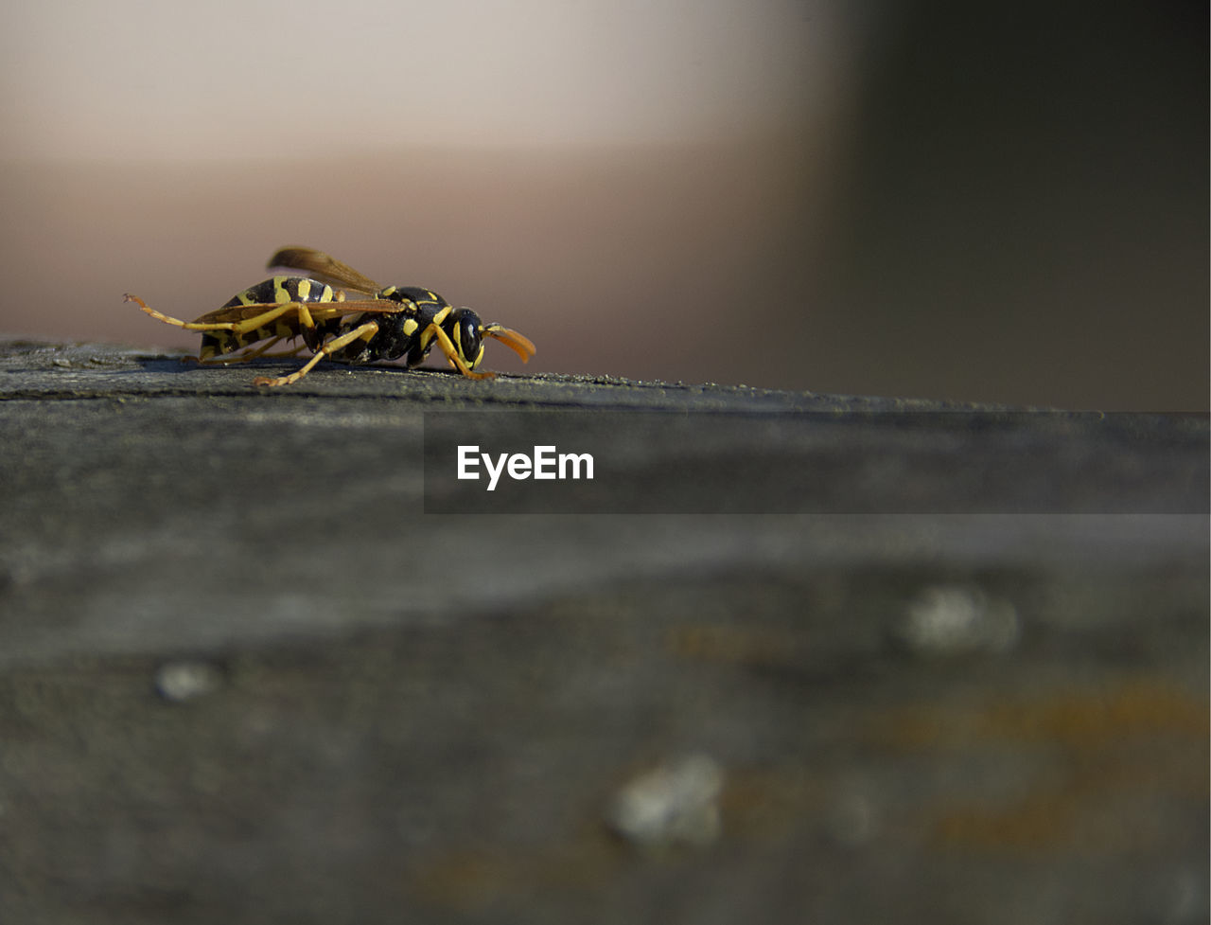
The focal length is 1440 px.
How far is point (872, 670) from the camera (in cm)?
3.6
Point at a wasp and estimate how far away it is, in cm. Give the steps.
Location: (341, 320)
Edge pixels: (126, 298), (533, 346)
Size in the image = sqrt((533 - 126)**2 + (346 - 298)**2) = 410 px
True size ~ 2.2 cm
Distance from the camera = focal length * true size / size in the image = 1440 * 2.2 / 410 = 7.7 cm
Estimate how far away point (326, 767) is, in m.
0.036
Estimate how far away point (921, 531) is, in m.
0.037
